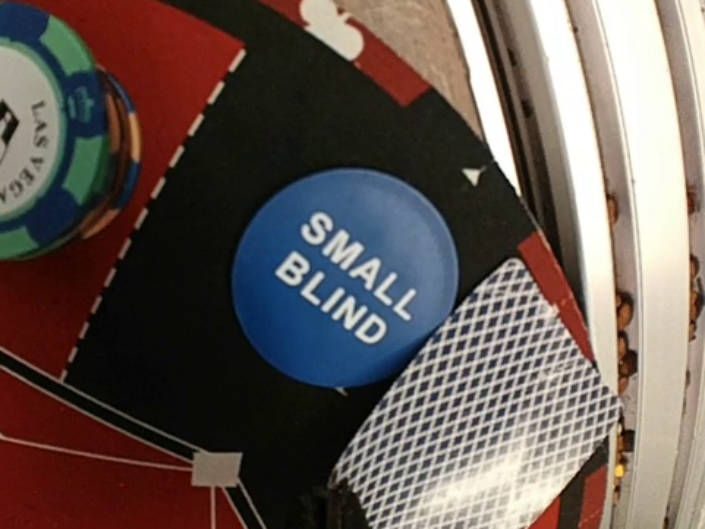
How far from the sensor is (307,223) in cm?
9.7

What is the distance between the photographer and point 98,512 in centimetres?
11.6

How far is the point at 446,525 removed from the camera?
0.104 m

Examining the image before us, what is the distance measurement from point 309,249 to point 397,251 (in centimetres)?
1.8

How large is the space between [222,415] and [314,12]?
0.302 feet

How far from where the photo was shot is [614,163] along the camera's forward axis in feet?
0.371

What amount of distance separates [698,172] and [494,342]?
0.269 ft

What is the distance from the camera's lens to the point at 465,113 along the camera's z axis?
10.2cm

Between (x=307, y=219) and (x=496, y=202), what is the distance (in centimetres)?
4.2

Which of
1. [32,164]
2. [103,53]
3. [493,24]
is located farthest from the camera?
[493,24]

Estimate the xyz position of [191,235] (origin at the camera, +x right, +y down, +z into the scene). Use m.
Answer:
(-0.033, -0.006, 0.098)

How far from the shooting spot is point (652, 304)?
0.124m

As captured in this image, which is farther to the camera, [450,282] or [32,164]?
[450,282]

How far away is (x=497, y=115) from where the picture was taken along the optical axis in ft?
0.356

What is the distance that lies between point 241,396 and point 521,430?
2.61 inches

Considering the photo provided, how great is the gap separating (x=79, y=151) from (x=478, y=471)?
103 millimetres

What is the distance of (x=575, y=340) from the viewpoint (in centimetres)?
12.0

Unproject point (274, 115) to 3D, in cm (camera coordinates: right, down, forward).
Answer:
(-1.5, -2.9, 9.3)

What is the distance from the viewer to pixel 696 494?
0.528 feet

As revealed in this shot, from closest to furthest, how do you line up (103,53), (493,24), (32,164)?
(32,164) → (103,53) → (493,24)

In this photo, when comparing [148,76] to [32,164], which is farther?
[148,76]

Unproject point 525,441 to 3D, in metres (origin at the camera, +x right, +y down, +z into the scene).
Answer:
(0.041, 0.042, 0.107)
